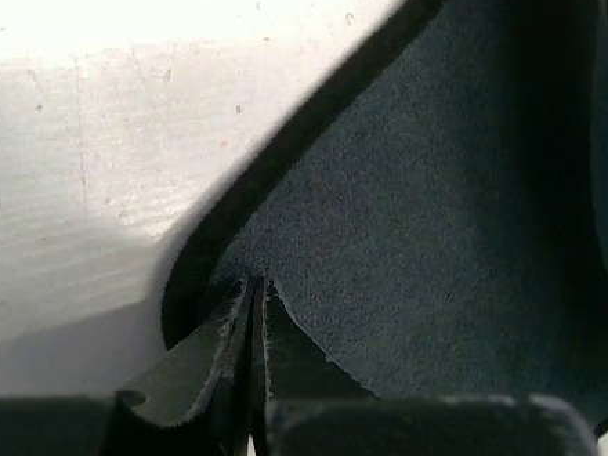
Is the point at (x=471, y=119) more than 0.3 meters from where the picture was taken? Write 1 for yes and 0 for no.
0

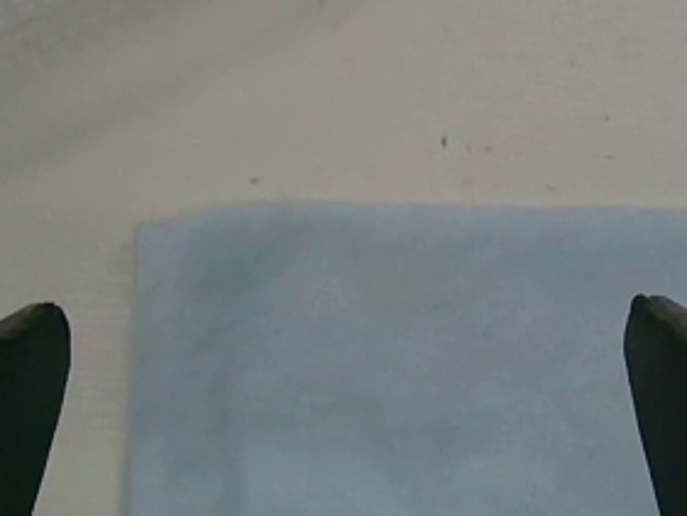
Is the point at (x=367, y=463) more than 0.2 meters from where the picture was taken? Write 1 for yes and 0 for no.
1

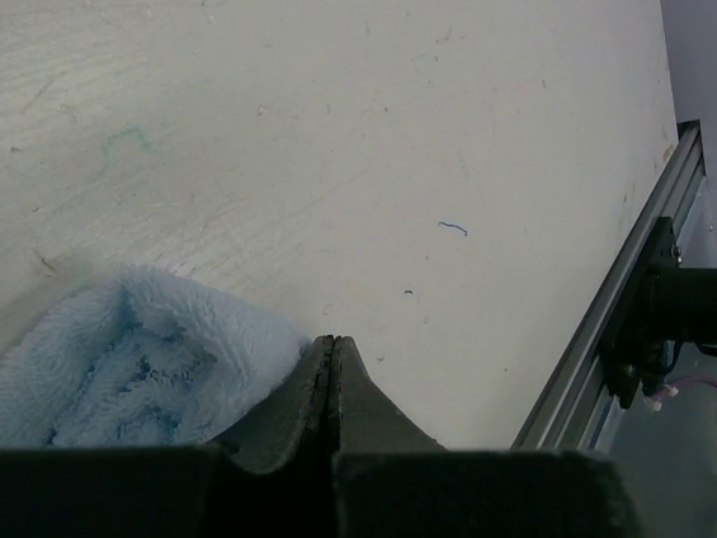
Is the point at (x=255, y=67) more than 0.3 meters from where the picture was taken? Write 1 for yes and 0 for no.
0

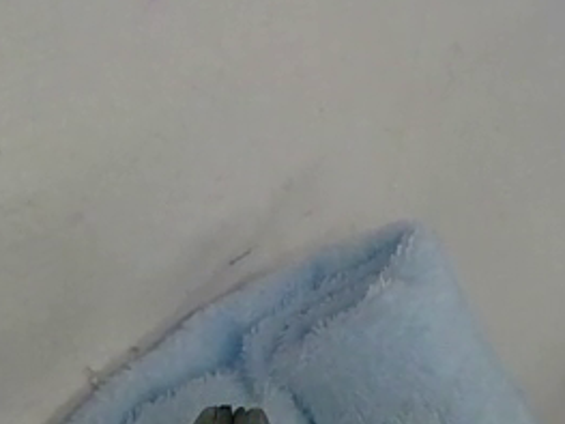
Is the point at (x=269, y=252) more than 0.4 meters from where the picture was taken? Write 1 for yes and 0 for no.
0

